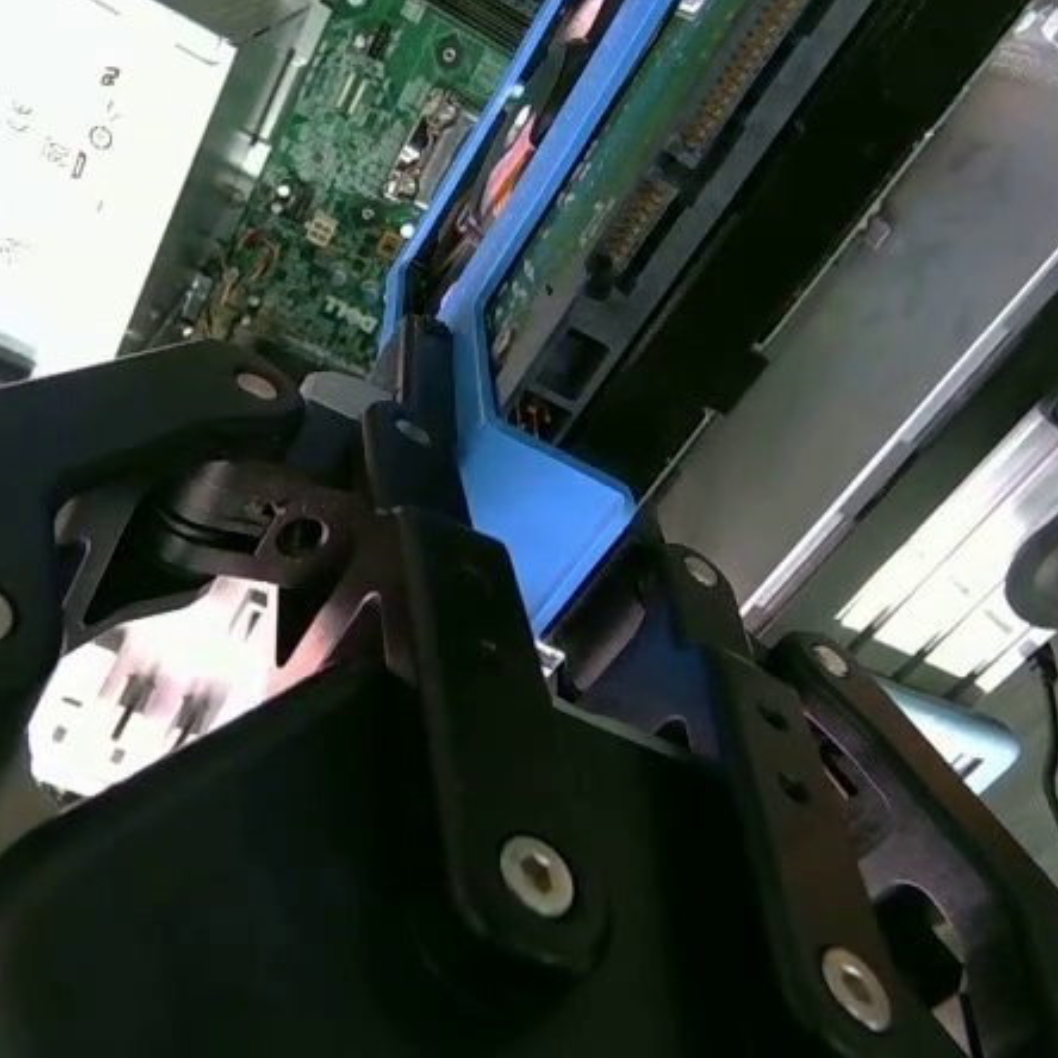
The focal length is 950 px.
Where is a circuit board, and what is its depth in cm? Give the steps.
Position in the image: (394, 91)
Edge pixels: (288, 353), (426, 6)
Size in the image = √((426 - 288)² + (353 - 6)²) = 373 px
Real size ≈ 16.4 cm
Distance from the camera = focal length · real size / size in the image = 950 · 16.4 / 373 = 41.8 cm
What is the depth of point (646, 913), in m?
0.075
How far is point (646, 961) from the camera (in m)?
0.071
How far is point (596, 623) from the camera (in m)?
0.135
